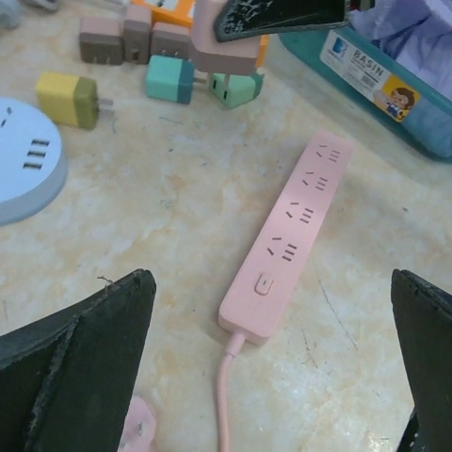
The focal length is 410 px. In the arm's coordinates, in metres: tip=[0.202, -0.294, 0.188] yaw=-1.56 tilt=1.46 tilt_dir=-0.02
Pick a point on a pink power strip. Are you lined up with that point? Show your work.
Pink power strip: pixel (260, 291)
Going straight down, the gripper lands at: (211, 385)
Error right in the picture ≈ 0.028 m
Error up in the picture ≈ 0.062 m
Picture right, in the arm's axes = (cos(yaw), sin(yaw)) = (cos(-1.56), sin(-1.56)) = (0.011, -1.000)
Picture up, in the arm's axes = (-sin(yaw), cos(yaw)) = (1.000, 0.011)
Move = error right × picture right + error up × picture up = 0.028 × (0.011, -1.000) + 0.062 × (1.000, 0.011) = (0.062, -0.027) m
New position = tip + move = (0.202, -0.294) + (0.062, -0.027) = (0.264, -0.321) m
Length of the move = √(0.062² + (-0.027)²) = 0.068 m
Lined up (within 0.02 m)? 0.068 ≥ 0.02, so no
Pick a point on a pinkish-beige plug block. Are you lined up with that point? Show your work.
Pinkish-beige plug block: pixel (99, 28)
Going straight down, the gripper lands at: (211, 385)
Error right in the picture ≈ -0.146 m
Error up in the picture ≈ 0.328 m
Picture right, in the arm's axes = (cos(yaw), sin(yaw)) = (cos(-1.56), sin(-1.56)) = (0.011, -1.000)
Picture up, in the arm's axes = (-sin(yaw), cos(yaw)) = (1.000, 0.011)
Move = error right × picture right + error up × picture up = -0.146 × (0.011, -1.000) + 0.328 × (1.000, 0.011) = (0.326, 0.150) m
New position = tip + move = (0.202, -0.294) + (0.326, 0.150) = (0.528, -0.144) m
Length of the move = √(0.326² + 0.150²) = 0.359 m
Lined up (within 0.02 m)? 0.359 ≥ 0.02, so no
